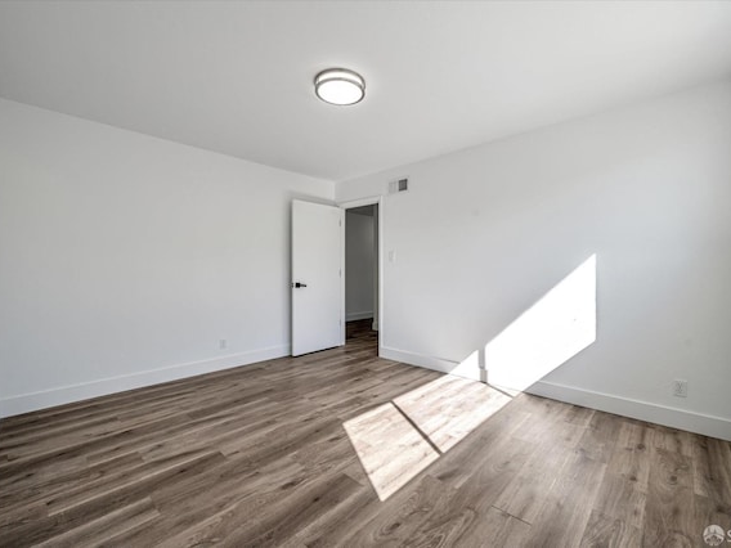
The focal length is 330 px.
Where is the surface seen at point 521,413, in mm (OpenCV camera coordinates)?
(1334, 1187, 2759)

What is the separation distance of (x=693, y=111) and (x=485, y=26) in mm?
1847

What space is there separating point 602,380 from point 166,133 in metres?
4.72

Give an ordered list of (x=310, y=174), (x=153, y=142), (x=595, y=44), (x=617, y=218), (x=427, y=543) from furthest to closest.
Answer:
1. (x=310, y=174)
2. (x=153, y=142)
3. (x=617, y=218)
4. (x=595, y=44)
5. (x=427, y=543)

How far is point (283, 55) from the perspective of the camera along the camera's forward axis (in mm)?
2157

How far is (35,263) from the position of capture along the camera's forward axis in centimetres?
295

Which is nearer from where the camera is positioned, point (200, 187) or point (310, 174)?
point (200, 187)

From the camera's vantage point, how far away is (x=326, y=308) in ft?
16.5

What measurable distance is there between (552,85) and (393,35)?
1.32 meters

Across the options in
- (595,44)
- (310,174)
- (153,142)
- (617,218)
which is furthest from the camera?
(310,174)

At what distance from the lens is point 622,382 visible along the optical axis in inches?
105

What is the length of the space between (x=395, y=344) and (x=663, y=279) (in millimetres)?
2894

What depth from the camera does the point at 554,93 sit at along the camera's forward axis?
2518 millimetres

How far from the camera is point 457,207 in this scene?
3791mm

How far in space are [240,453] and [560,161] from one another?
139 inches

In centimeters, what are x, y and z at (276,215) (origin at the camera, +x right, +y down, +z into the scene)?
(-121, -80, 460)

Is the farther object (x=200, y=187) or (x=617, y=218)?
(x=200, y=187)

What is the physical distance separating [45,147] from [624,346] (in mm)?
5214

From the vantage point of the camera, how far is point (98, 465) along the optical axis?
2129mm

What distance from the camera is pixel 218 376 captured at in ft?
12.6

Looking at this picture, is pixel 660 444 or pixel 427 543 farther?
pixel 660 444

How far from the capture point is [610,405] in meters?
2.71

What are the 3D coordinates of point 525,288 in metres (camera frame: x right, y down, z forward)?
(1.60, 0.15, 3.22)
